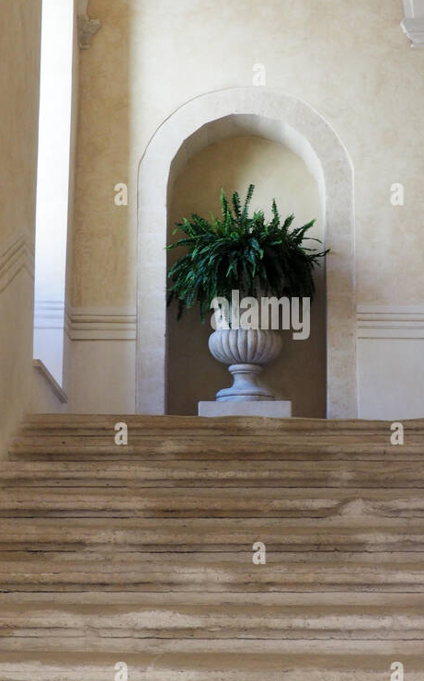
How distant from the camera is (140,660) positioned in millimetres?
4193

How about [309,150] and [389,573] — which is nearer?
[389,573]

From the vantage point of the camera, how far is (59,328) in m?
9.81

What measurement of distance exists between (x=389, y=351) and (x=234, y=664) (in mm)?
6553

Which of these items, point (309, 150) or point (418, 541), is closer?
point (418, 541)

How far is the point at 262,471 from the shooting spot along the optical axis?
576cm

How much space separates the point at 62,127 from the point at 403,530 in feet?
19.1

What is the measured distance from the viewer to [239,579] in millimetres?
4764

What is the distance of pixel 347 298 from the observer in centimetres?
1048

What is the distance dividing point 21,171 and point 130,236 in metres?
3.79

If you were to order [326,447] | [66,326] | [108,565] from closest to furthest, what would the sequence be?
[108,565] < [326,447] < [66,326]

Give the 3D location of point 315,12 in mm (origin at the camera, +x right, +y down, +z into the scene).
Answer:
(932, -2937, 10789)

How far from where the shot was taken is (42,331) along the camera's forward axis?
9.85 m

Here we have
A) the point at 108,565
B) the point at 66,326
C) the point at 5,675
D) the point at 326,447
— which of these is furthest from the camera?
the point at 66,326

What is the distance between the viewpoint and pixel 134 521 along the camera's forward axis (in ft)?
17.3

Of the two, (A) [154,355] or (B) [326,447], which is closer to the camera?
(B) [326,447]

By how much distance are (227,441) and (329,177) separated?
4952 millimetres

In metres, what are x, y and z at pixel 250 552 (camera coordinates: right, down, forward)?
(0.16, 0.89, 5.02)

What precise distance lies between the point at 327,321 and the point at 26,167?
4.26 metres

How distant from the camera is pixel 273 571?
4.78m

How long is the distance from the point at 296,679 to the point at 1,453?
8.23 ft

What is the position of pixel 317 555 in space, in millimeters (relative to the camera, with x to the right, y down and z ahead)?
(440, 893, 4974)

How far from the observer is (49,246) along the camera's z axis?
9862 millimetres
